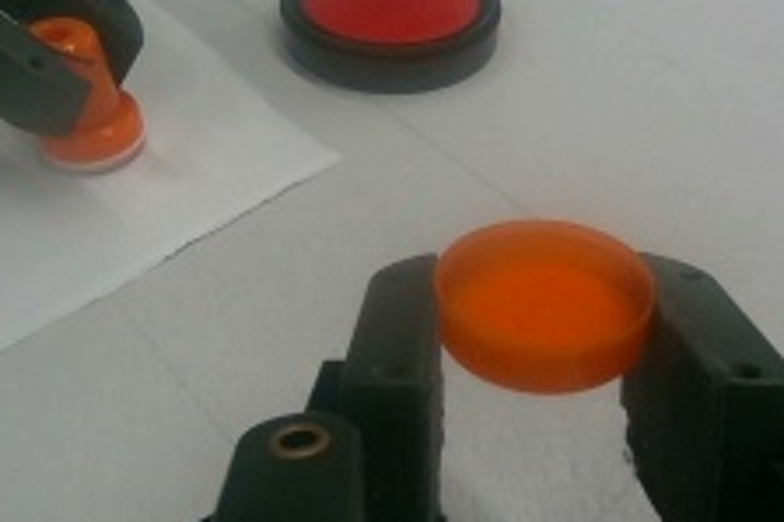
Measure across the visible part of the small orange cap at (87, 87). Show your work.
True size ≈ 3.5 cm
Endpoints: (84, 23), (93, 170)
Apparent size = √((93 - 84)² + (170 - 23)²) = 147 px
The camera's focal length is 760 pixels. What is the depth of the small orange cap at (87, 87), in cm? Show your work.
Depth = focal length · true size / apparent size = 760 · 3.5 / 147 = 18.1 cm
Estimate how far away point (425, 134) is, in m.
0.213
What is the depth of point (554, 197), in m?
0.199
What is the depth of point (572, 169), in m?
0.207
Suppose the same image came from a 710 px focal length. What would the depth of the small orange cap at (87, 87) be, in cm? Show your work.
Depth = focal length · true size / apparent size = 710 · 3.5 / 147 = 16.9 cm
